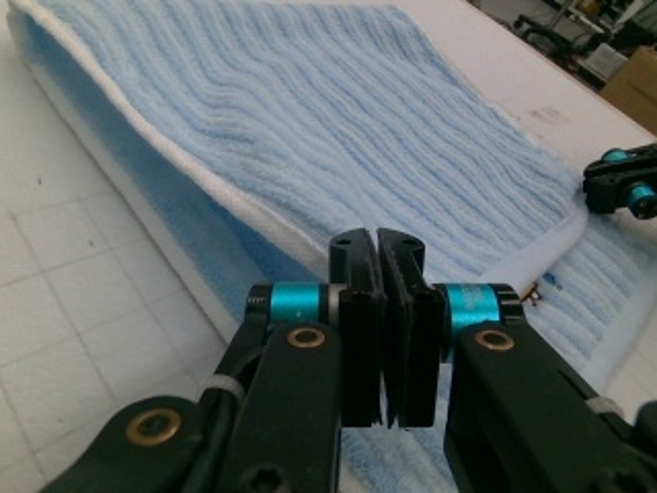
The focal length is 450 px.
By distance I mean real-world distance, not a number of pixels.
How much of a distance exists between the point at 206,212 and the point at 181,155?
22 mm

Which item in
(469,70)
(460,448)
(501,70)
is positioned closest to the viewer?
(460,448)

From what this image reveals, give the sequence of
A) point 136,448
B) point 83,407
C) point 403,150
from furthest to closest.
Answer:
point 403,150 > point 83,407 > point 136,448

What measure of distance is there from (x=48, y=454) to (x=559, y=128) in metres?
0.40

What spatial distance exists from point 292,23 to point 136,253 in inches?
7.49

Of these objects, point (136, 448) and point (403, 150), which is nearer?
point (136, 448)

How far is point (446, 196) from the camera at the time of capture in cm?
23.0

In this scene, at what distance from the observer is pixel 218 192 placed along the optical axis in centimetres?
14.6

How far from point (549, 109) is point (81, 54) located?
368 mm

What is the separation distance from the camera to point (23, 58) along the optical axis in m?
0.19

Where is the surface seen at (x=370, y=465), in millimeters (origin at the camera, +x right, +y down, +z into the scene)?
(12, 63, 128)

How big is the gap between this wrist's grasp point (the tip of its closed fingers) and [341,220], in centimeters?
5.9

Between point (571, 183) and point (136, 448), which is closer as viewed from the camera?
point (136, 448)

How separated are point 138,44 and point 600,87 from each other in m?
3.45

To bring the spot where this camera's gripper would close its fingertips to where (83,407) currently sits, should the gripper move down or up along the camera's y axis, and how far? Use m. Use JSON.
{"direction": "down", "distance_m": 0.033}

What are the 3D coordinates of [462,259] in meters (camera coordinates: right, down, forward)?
(0.060, 0.006, 0.200)

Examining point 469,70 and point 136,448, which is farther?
point 469,70

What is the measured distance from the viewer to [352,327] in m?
0.08

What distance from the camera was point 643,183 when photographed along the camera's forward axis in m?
0.25

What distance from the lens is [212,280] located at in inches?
5.85

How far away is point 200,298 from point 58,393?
0.05 m

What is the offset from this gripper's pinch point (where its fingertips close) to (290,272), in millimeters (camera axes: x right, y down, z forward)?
(-23, 1, 39)

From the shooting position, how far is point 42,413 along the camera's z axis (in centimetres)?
10.8

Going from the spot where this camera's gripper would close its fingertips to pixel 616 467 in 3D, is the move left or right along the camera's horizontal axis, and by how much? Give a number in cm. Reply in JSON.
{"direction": "right", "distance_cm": 2.0}

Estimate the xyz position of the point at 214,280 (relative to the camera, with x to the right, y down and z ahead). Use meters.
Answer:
(-0.038, 0.011, 0.149)

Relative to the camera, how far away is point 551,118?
379mm

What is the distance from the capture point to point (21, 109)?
0.557 feet
